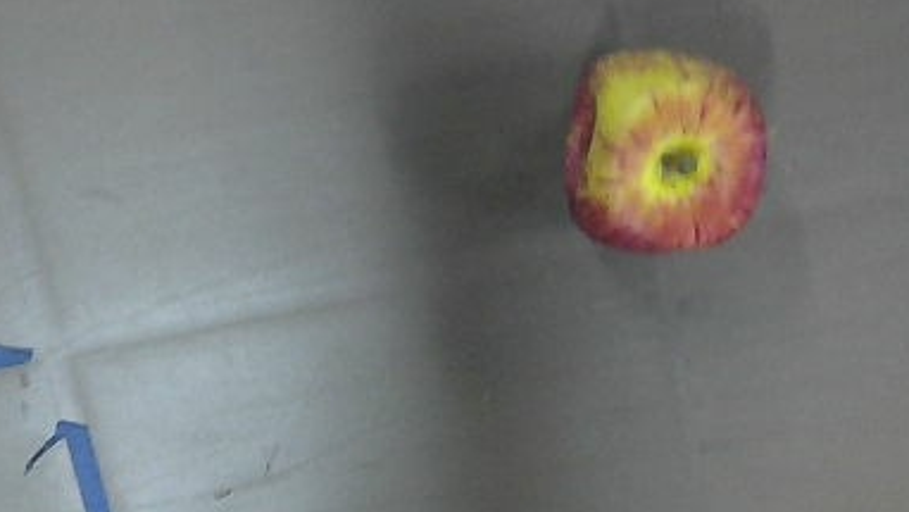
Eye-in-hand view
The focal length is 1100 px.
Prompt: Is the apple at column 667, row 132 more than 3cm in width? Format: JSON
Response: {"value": true}

